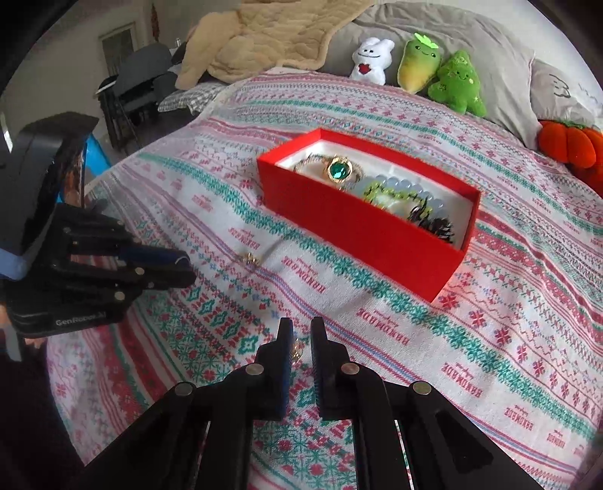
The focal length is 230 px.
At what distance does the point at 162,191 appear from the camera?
0.25 metres

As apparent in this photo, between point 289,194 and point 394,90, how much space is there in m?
0.41

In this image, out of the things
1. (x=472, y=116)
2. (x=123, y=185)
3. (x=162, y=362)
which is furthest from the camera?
(x=472, y=116)

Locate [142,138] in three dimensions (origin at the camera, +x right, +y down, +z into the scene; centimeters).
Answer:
(-127.0, -100.5, 131.0)

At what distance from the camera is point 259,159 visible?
181 mm

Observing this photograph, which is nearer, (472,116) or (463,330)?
(463,330)

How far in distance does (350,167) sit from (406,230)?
0.275 feet

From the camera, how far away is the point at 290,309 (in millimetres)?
157

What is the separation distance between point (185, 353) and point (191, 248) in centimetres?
10.0

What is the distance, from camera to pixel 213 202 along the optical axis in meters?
0.22

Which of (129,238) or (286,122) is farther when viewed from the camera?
(286,122)

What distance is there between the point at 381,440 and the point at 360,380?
2.6 cm

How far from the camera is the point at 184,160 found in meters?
0.27

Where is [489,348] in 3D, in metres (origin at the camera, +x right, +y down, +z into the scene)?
(0.135, 0.060, 0.119)

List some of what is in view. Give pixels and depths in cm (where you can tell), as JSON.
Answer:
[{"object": "chair", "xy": [139, 87]}, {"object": "orange plush pumpkin", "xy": [568, 145]}, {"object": "red box", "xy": [361, 234], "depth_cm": 15.7}]

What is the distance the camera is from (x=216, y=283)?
17.5 cm

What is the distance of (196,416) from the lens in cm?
6.1

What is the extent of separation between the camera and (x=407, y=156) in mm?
177
